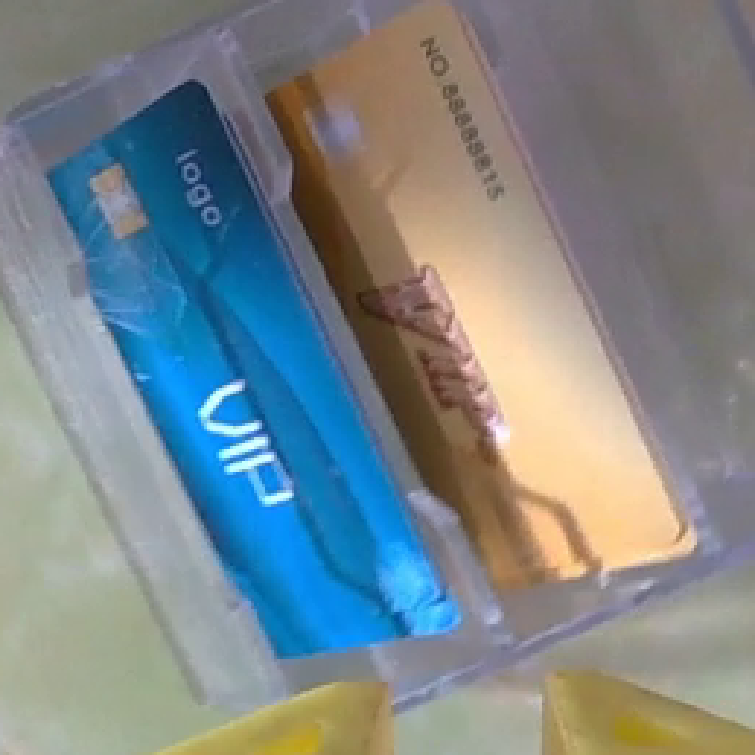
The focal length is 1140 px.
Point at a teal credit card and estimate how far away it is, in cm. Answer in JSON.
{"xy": [196, 287], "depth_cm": 17.6}
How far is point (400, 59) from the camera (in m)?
0.166
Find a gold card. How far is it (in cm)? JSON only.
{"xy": [424, 214], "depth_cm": 17.1}
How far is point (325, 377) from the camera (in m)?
0.169
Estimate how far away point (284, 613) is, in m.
0.188
